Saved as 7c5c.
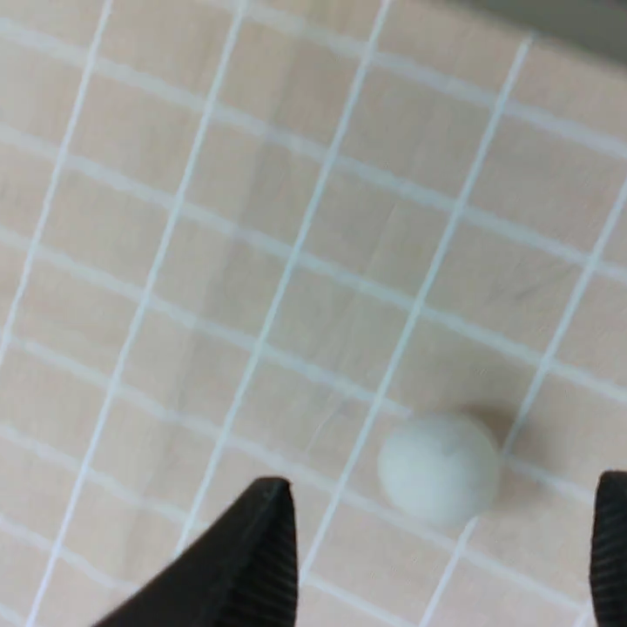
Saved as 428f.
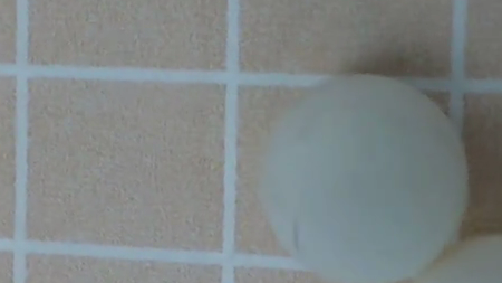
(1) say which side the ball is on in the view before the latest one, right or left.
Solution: Right.
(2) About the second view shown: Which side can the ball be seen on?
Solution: Right.
